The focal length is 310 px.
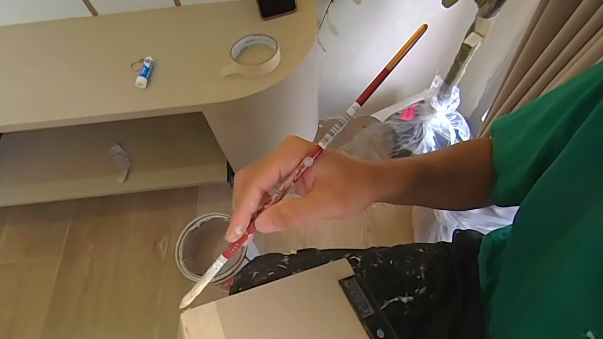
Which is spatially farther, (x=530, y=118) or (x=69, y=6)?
(x=69, y=6)

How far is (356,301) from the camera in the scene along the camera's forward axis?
0.305m

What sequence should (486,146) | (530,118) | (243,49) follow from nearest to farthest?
(530,118) → (486,146) → (243,49)

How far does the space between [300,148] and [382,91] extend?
841mm

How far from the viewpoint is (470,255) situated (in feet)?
1.669

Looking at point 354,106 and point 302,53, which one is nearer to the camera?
point 354,106

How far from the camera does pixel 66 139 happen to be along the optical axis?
86.6 cm

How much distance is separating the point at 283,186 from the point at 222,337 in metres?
0.130

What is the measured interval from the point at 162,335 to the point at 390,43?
0.983 m

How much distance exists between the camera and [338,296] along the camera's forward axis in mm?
303

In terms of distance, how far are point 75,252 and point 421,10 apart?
1145 mm

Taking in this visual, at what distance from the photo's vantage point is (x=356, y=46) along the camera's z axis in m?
0.843

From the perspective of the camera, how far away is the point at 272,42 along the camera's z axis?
1.896 ft

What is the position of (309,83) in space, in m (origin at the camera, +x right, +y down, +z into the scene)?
(0.019, -0.201, 0.737)

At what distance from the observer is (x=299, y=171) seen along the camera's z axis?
0.250 metres

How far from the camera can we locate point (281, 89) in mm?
659

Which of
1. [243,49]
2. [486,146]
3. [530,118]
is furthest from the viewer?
[243,49]

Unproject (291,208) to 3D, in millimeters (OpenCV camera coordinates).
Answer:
(-8, 29, 233)

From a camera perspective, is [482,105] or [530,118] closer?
[530,118]

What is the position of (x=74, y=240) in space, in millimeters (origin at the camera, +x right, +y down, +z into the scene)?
(-675, 211, 935)

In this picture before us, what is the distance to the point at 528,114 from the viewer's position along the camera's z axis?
336 millimetres

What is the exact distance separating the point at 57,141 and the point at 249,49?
653 millimetres

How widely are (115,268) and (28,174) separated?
13.35 inches
